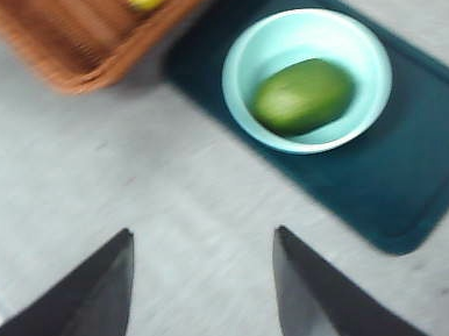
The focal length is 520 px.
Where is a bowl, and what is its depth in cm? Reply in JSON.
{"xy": [252, 70], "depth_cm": 44.2}
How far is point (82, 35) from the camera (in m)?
0.512
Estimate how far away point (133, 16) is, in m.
0.511
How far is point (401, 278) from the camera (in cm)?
40.1
